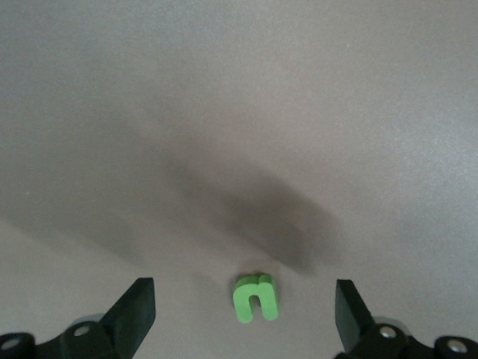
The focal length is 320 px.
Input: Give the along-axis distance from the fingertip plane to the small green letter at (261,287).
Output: Looks like 0.5cm.
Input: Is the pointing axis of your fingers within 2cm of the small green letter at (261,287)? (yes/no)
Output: yes
